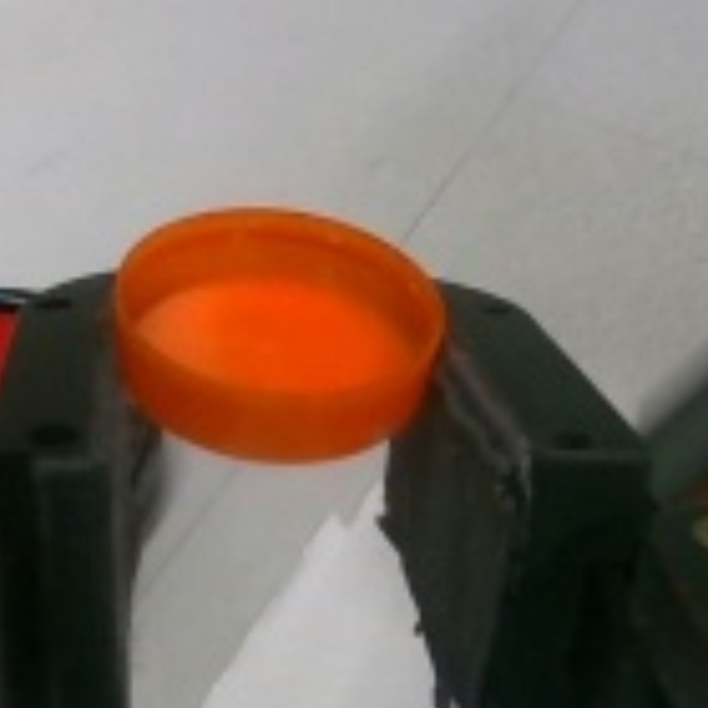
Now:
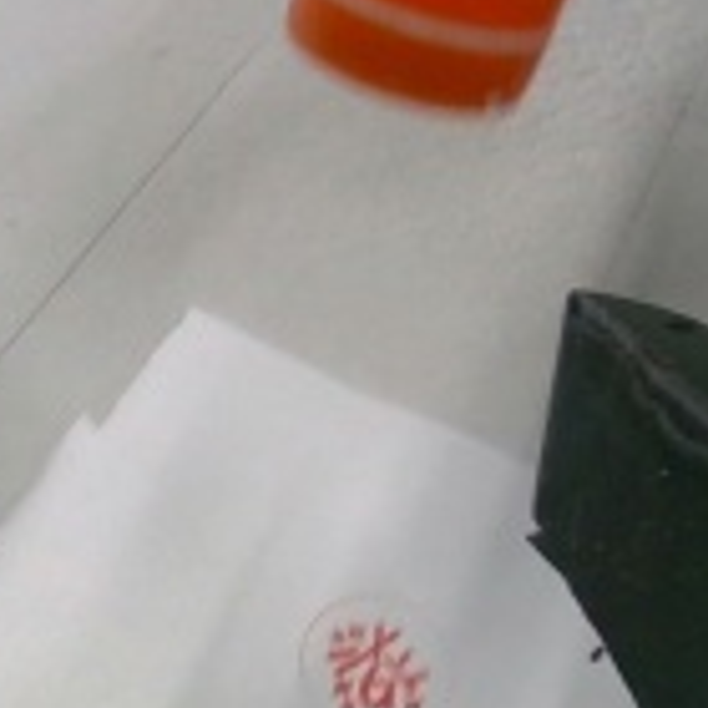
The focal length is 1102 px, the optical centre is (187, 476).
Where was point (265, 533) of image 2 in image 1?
hidden
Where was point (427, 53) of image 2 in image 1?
moved
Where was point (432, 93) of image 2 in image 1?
moved
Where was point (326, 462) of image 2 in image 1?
hidden
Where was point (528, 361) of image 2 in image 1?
out of view
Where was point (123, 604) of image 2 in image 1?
[380, 694]
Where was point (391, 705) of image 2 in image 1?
out of view
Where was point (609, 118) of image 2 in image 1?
out of view
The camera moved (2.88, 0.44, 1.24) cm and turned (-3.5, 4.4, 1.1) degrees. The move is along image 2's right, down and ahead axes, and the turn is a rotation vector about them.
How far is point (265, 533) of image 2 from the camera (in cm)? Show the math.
In image 1: hidden, so can't triangulate
Depth ≈ 18.3 cm
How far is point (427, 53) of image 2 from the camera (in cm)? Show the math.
In image 1: it moved, so can't triangulate
Depth ≈ 10.5 cm
